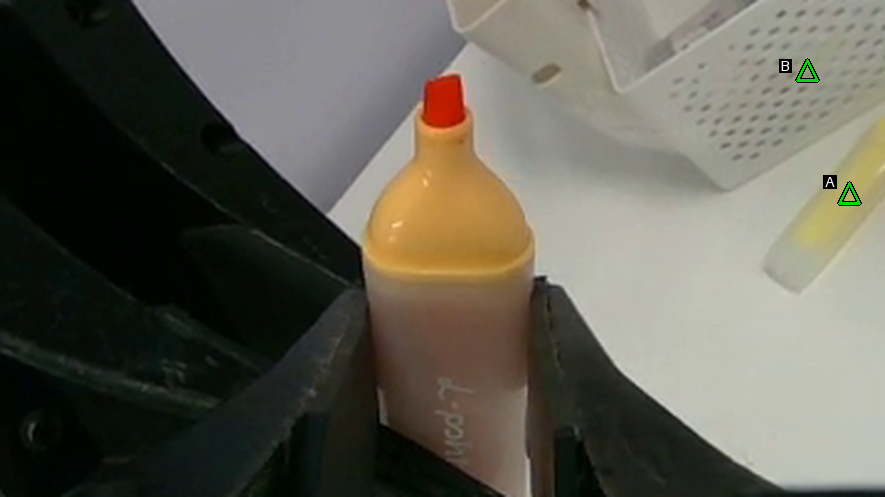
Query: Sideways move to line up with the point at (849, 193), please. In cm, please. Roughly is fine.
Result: right by 16
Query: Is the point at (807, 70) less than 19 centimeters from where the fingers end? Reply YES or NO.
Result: NO
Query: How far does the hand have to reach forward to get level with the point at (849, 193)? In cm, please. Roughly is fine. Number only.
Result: 19
